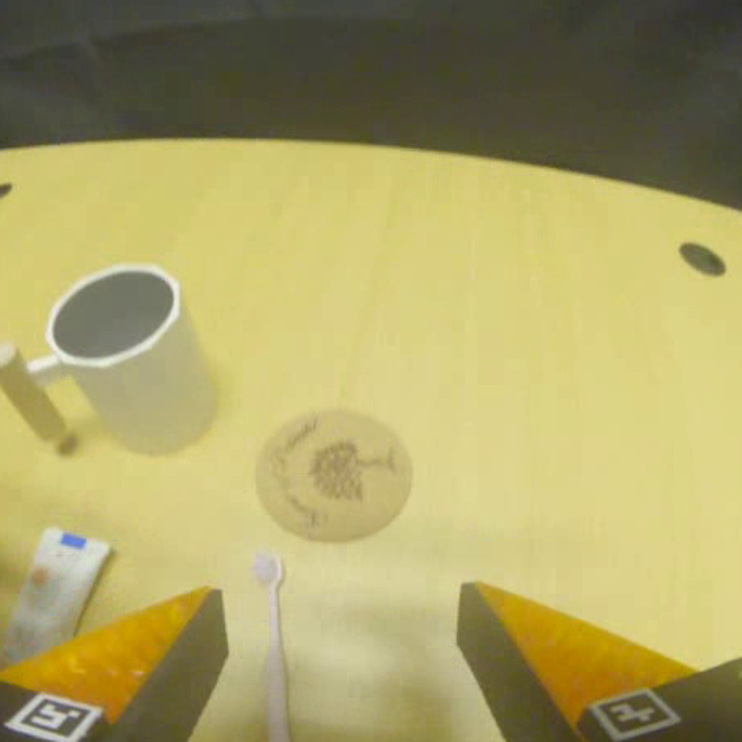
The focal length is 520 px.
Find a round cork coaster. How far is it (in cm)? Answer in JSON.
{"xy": [336, 465], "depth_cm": 31.6}
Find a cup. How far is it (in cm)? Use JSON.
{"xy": [155, 416], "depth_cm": 28.9}
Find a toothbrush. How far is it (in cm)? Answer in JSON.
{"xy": [263, 560], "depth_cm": 27.6}
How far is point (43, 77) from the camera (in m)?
0.584
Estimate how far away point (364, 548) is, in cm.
28.1
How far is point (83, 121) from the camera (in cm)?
64.7
